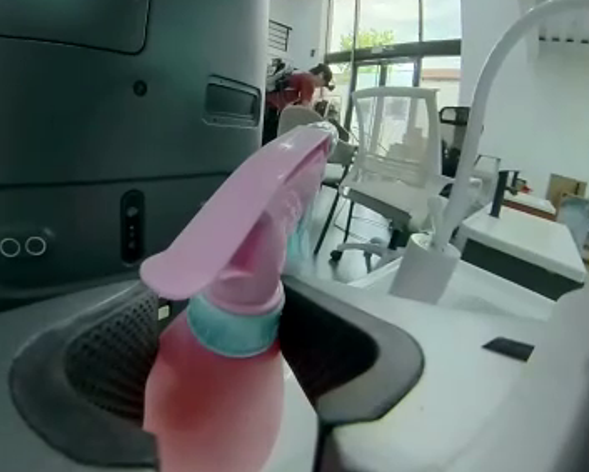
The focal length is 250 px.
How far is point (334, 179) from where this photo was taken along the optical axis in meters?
1.38

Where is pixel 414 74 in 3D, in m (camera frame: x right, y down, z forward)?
(2.489, -2.851, 4.211)

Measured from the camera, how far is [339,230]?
1746 mm

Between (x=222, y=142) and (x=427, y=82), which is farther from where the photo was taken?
(x=427, y=82)

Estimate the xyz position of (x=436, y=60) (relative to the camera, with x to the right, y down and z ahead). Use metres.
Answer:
(2.818, -2.904, 3.867)

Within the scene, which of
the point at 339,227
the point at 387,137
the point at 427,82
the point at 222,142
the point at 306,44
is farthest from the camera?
the point at 306,44

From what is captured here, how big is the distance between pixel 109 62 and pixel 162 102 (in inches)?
2.83

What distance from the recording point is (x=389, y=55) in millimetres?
4286

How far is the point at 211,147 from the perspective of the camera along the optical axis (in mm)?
300

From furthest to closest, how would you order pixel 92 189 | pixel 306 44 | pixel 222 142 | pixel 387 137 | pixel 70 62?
pixel 306 44 > pixel 387 137 > pixel 222 142 > pixel 92 189 > pixel 70 62

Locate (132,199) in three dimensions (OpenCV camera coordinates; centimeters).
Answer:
(-17.3, -3.3, 23.5)

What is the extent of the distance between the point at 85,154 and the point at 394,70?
5.75 metres

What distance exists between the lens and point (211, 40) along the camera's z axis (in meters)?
0.23

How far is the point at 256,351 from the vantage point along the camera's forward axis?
10.9 centimetres

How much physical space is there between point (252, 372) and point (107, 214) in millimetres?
219

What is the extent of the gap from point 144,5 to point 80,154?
6.55 inches

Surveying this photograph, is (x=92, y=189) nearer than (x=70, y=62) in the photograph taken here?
No

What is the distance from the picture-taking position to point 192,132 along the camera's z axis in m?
0.26

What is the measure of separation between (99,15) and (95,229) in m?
0.22

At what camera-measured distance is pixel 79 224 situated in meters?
0.20

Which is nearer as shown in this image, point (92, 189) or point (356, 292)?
point (356, 292)

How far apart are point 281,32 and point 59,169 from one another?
6.75m

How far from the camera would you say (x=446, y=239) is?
254mm
